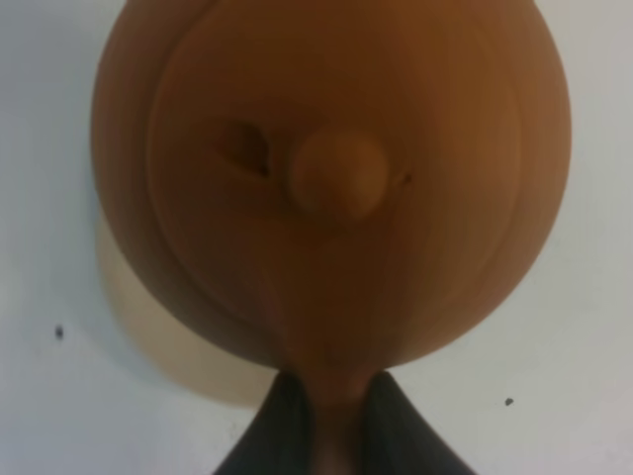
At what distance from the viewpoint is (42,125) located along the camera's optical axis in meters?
0.200

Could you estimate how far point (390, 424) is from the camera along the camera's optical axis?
3.80 inches

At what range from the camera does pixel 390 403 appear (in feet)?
0.340

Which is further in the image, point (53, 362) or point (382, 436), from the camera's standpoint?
point (53, 362)

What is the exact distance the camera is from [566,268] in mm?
222

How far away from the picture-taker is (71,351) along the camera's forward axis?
0.221 meters

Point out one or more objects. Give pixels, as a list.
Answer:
- teapot (331, 178)

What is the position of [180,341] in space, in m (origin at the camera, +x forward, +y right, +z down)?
(0.222, -0.052, 0.037)

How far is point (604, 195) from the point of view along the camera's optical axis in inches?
8.50

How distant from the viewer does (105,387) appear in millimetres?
226

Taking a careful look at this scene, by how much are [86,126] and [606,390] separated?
0.707ft

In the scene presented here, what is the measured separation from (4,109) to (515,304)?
0.625 ft

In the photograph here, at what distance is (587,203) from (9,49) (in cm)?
20.2

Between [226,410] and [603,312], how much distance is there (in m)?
0.147

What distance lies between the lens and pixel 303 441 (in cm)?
9.8

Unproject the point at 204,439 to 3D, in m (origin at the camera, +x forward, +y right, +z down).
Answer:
(0.234, -0.045, 0.077)

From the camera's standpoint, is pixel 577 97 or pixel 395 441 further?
pixel 577 97
